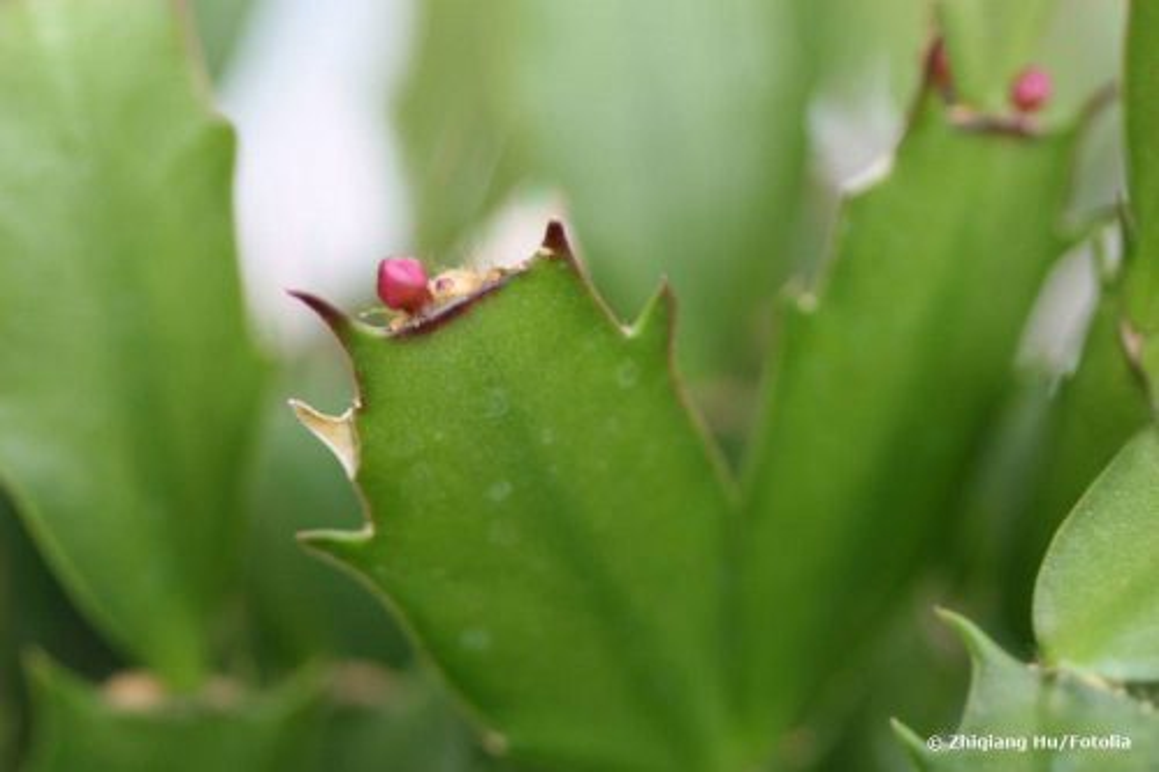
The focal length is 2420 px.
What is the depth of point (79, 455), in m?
0.17
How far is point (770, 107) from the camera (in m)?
0.21
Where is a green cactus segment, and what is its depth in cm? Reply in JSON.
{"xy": [891, 390], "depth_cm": 17.0}
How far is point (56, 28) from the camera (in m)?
0.17
